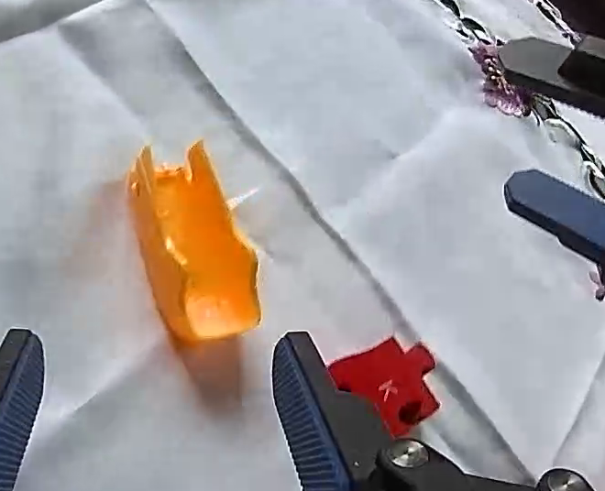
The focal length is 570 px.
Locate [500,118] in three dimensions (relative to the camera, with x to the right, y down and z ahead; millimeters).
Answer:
(123, -72, 323)

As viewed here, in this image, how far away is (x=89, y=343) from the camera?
165mm

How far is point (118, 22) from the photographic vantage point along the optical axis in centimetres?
23.3

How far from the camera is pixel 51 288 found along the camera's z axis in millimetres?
168

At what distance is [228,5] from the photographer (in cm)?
27.0

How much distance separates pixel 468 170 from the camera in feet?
0.935

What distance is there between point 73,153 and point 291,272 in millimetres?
93

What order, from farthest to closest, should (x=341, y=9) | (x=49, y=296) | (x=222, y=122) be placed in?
(x=341, y=9)
(x=222, y=122)
(x=49, y=296)

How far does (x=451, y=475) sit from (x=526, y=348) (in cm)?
18.0

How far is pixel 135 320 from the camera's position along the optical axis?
17.5 cm

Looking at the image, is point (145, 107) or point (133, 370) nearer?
point (133, 370)

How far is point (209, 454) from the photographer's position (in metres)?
0.164

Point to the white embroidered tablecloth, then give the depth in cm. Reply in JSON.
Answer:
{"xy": [69, 66], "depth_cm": 21.3}

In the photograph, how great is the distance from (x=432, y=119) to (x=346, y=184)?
0.273 feet

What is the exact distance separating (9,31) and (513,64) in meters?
0.201

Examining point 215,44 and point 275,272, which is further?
point 215,44

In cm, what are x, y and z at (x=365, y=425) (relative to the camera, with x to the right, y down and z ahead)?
(1.2, 3.0, 9.1)

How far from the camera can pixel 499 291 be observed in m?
0.250
